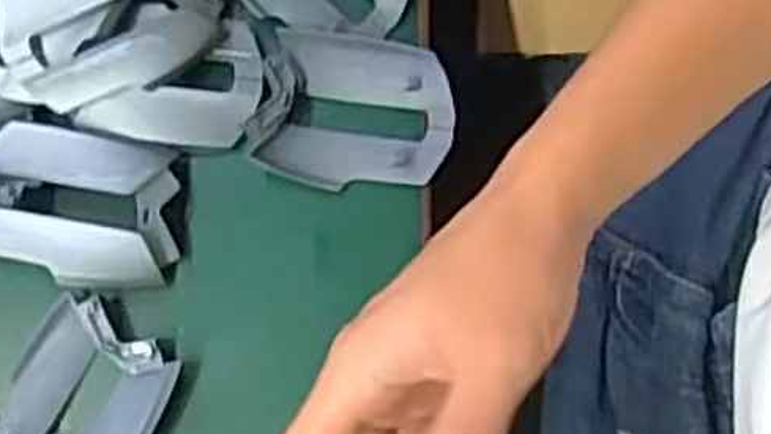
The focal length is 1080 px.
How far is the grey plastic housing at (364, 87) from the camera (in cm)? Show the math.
Endpoints: (249, 148), (450, 148)
Actual size ≈ 8.2 cm
Size in the image = 450 − 249 = 201 px
Depth = focal length × actual size ÷ size in the image = 1080 × 8.2 ÷ 201 = 44.1 cm
